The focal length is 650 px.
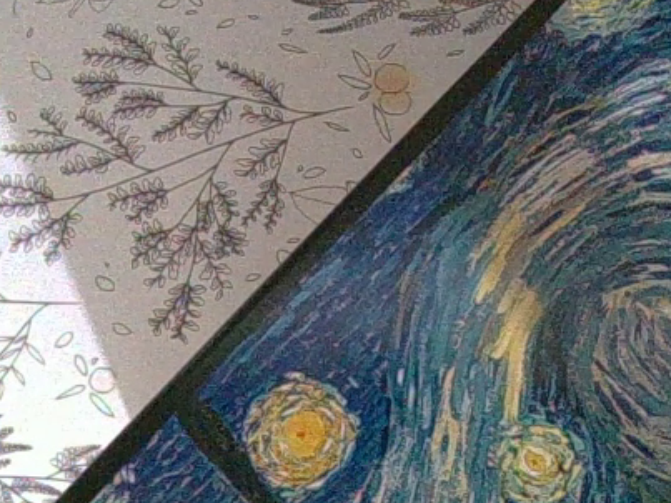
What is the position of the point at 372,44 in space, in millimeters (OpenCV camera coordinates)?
(12, -65, 209)

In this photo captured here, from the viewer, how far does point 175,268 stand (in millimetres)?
198

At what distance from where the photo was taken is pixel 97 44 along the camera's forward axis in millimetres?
220

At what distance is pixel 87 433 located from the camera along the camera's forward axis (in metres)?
0.189

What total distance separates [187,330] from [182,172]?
0.163ft

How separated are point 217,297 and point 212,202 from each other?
0.030 m

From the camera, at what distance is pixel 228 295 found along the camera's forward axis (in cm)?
19.4

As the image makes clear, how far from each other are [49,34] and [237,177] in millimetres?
85

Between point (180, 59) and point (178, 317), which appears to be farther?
point (180, 59)

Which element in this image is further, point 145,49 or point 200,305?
point 145,49

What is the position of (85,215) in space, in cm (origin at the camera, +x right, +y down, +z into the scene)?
(-7.8, -1.1, 20.6)

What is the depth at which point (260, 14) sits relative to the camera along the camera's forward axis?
0.709 feet

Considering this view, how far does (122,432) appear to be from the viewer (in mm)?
187

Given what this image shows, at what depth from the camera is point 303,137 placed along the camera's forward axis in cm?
20.4

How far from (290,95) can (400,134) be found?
3.7 cm

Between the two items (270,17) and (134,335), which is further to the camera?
(270,17)

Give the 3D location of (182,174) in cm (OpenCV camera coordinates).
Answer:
(-4.8, -2.4, 20.6)

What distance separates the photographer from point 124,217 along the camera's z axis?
0.204 metres

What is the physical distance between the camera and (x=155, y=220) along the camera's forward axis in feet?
0.666

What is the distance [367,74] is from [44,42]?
0.109 m

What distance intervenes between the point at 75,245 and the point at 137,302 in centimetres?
2.8
